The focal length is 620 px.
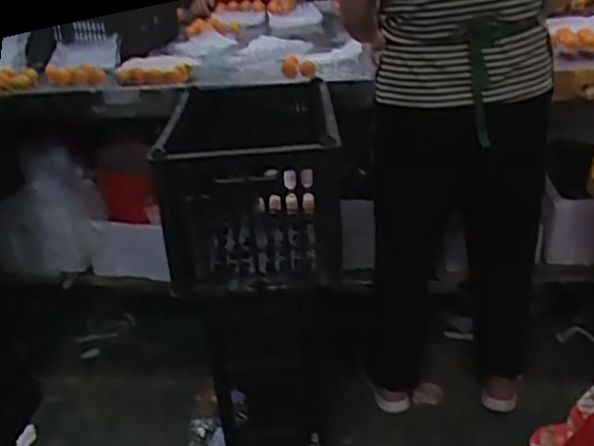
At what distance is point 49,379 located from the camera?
71.00 inches

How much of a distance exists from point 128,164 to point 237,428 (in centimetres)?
82.3

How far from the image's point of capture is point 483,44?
3.627 ft

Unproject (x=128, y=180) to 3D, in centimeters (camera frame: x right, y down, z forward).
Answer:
(-48.6, -12.3, 179.6)

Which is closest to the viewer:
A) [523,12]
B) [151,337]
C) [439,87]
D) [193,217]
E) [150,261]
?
[523,12]

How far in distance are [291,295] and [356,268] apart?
520mm

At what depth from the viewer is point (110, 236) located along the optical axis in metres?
1.721

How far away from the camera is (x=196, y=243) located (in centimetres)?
118.3

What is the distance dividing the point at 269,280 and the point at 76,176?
36.20 inches

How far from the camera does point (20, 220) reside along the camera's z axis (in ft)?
5.627

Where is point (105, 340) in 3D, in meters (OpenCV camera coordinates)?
(-0.600, 0.368, 1.949)

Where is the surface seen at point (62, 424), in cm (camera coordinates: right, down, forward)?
(-66.0, 56.6, 175.4)

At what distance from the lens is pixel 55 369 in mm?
1837

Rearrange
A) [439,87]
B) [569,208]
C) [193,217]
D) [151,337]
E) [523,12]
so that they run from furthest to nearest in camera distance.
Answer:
[151,337]
[569,208]
[439,87]
[193,217]
[523,12]

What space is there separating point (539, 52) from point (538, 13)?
0.307 feet

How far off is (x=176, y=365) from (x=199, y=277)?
3.024 ft

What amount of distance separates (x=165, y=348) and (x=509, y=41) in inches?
55.80

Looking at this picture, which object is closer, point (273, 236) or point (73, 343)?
point (273, 236)

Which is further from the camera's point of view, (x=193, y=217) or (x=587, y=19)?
(x=587, y=19)

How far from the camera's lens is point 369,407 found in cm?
159.3

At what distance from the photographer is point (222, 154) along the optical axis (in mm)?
1023

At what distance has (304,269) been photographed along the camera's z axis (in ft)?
4.071

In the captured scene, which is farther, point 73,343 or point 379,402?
point 73,343
